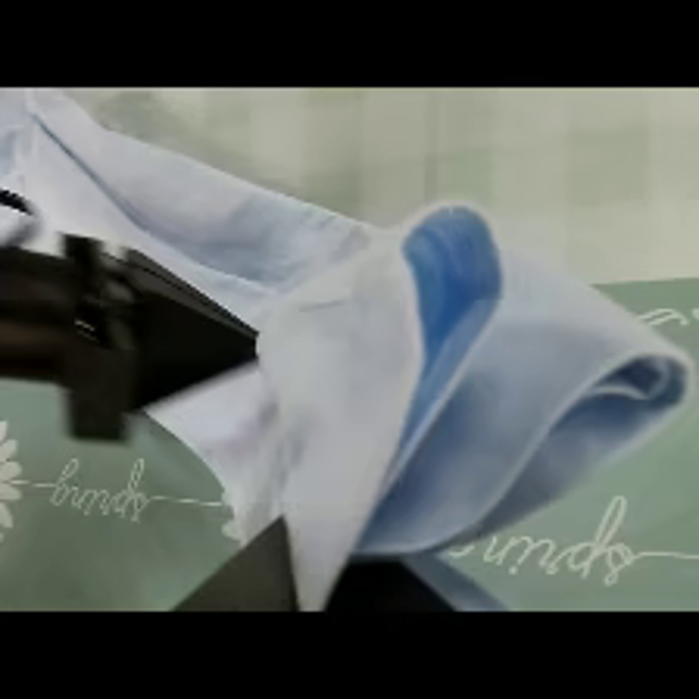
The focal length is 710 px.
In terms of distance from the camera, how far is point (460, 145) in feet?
1.324

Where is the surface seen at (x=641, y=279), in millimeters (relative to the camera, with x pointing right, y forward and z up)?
(167, 355, 54)

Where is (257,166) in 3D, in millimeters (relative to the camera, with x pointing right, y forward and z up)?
(-30, 471, 146)

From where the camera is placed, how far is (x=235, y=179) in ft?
1.546

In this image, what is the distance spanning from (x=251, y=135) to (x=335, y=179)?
0.239 ft

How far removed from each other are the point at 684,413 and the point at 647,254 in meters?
0.080

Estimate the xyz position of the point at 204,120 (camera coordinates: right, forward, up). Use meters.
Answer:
(-0.068, 0.491, 0.184)

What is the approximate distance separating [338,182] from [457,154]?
0.075m

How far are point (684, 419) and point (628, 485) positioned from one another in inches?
1.64

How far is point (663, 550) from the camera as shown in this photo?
0.351 metres

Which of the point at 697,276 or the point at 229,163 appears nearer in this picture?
the point at 697,276

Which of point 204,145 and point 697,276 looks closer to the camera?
point 697,276

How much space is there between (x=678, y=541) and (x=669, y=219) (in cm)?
15.6

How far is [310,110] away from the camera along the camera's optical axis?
45.2 cm

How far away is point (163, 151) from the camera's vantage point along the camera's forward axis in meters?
0.499

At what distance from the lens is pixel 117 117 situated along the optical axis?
0.531 metres

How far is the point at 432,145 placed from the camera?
41.2 cm

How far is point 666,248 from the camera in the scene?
34.9 cm

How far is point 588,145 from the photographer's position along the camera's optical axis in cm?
36.9

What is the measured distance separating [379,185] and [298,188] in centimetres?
5.6
